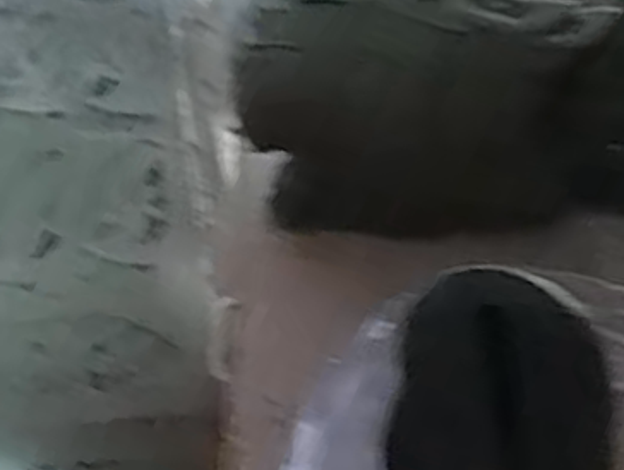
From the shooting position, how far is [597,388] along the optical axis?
41.6 cm

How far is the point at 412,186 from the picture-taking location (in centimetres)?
60.7

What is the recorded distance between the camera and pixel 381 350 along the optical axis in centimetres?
50.6

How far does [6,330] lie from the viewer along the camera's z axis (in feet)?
3.834

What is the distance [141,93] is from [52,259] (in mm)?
288

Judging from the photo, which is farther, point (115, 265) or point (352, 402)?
point (115, 265)

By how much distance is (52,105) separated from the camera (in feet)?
4.520

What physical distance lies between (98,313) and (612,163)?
2.449 ft

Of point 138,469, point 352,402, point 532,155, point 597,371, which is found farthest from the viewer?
point 138,469

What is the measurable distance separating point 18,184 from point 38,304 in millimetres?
197

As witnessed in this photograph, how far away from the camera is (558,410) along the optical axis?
41.2 centimetres

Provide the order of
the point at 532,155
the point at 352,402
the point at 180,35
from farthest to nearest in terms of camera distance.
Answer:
the point at 180,35, the point at 532,155, the point at 352,402

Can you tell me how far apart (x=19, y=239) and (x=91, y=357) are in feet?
0.642

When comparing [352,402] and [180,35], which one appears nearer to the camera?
[352,402]

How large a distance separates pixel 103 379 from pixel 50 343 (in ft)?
0.250

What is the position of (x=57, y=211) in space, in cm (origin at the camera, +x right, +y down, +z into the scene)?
(-31.5, -2.9, 127.6)

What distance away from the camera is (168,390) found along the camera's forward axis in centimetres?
115.8

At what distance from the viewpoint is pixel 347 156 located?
1.963ft

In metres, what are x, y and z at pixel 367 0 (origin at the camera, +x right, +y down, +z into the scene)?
(0.028, -0.117, 0.536)

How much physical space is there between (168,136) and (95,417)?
0.408m

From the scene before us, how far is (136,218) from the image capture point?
1276 millimetres

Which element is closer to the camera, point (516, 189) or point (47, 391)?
point (516, 189)

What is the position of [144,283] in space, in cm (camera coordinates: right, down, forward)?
(-20.0, 5.8, 123.6)
